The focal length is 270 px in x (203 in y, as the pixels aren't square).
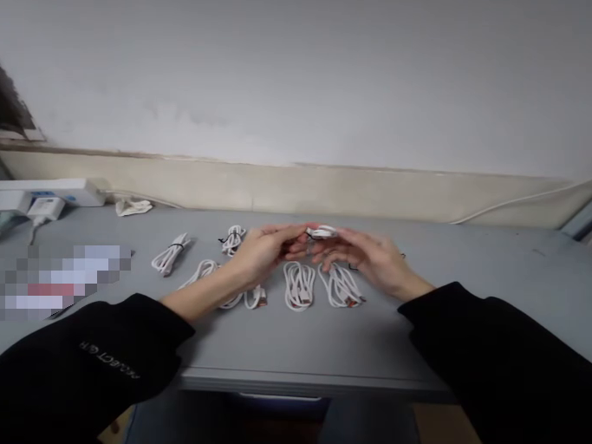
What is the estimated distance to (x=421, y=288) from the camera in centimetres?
26.7

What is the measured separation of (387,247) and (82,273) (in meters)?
0.38

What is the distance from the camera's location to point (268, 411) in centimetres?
42.0

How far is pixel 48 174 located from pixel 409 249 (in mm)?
693

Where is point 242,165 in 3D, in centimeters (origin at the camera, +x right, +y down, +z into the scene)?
(-9.9, -13.5, 51.2)

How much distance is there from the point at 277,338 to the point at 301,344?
0.085 ft

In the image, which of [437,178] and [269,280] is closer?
[269,280]

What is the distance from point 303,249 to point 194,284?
0.12 meters

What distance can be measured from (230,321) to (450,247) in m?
0.39

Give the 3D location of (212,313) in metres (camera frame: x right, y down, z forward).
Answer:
(-0.094, 0.136, 0.289)

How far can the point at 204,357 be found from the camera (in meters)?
0.24

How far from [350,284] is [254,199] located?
0.981 ft

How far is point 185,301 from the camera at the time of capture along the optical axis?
0.780 ft

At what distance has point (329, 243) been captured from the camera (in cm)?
31.3

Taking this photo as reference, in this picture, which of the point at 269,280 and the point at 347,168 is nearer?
the point at 269,280

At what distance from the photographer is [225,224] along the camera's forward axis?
50.9 cm

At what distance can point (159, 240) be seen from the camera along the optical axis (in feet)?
1.42

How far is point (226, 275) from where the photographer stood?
256mm

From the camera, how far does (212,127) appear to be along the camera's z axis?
0.47 meters

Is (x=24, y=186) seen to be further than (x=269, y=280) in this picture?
Yes

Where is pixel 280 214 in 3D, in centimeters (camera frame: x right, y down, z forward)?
(-3.3, -2.0, 56.0)
